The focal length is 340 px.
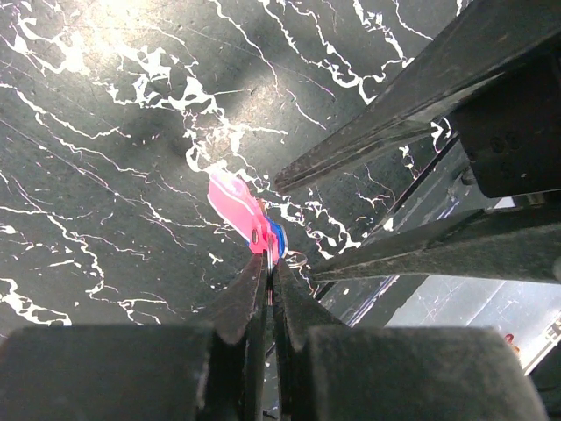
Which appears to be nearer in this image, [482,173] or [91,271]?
[482,173]

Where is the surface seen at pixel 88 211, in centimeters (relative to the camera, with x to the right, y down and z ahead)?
(-14.8, -0.1, 27.2)

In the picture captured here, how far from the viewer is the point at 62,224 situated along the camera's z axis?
26.8cm

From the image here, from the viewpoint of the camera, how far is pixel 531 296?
1.897 feet

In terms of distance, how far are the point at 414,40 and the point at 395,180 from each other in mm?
137

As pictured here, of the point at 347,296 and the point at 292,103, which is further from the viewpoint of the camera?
the point at 347,296

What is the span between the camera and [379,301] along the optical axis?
438mm

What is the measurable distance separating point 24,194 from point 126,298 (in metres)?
0.121

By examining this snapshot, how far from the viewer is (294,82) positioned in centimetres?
29.3

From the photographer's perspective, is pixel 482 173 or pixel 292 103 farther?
pixel 292 103

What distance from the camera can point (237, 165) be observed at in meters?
0.303

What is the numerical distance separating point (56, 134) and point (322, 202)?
235 millimetres

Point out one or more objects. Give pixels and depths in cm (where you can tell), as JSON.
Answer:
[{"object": "pink key", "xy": [238, 210], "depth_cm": 17.4}, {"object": "blue key", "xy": [280, 235]}]

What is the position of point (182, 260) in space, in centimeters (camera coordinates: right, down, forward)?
(-8.4, 4.3, 31.7)

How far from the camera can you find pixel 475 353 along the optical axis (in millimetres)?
32

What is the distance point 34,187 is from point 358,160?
245 millimetres

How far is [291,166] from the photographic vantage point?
124 millimetres

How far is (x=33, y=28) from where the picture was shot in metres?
0.218
